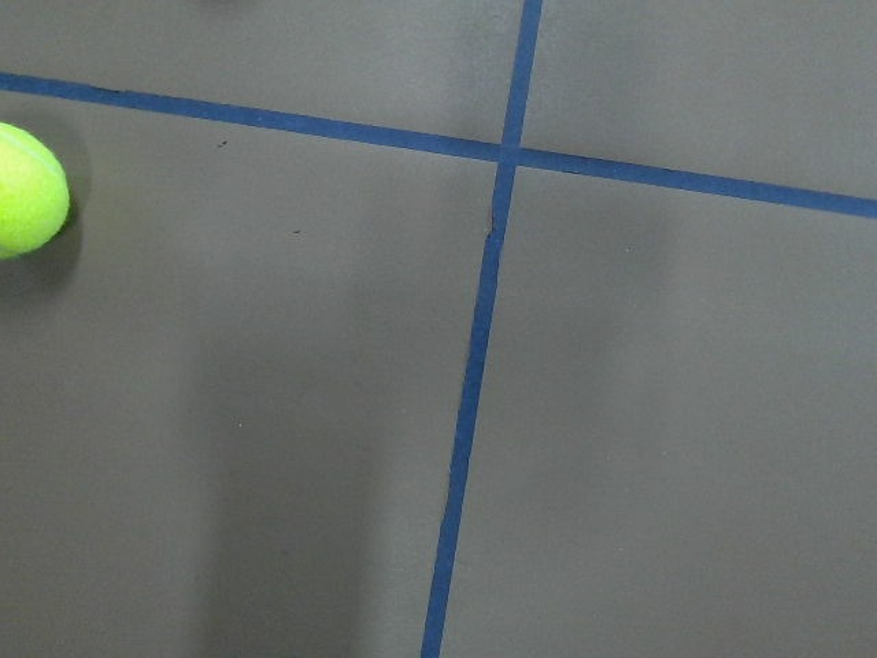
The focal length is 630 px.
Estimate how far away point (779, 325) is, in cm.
34.5
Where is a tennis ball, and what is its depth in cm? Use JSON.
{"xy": [34, 198], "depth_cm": 31.0}
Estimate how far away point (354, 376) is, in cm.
35.0
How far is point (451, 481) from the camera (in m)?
0.347
